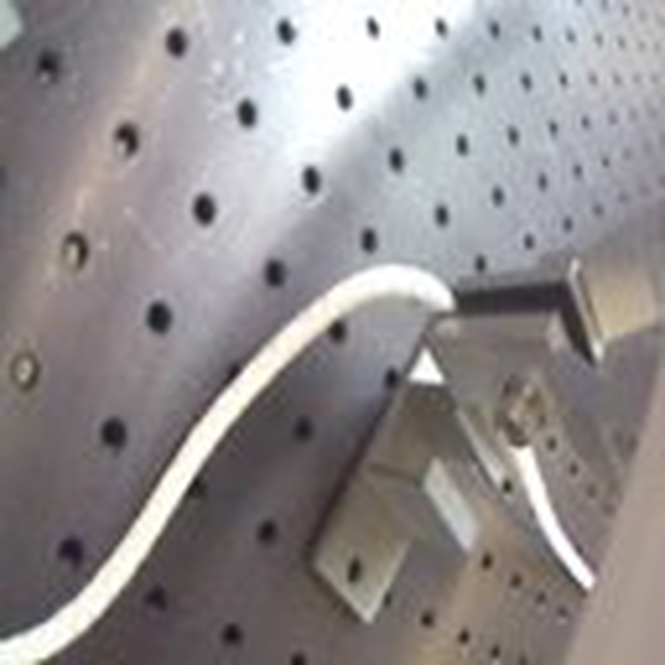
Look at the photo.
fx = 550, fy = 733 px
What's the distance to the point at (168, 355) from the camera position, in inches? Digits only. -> 5.1
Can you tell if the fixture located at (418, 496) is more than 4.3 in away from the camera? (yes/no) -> yes
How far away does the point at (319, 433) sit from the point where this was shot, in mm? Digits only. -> 157
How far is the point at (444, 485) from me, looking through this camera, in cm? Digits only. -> 14.7
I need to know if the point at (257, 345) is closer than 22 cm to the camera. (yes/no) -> yes
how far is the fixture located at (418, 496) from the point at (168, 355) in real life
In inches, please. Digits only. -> 2.9
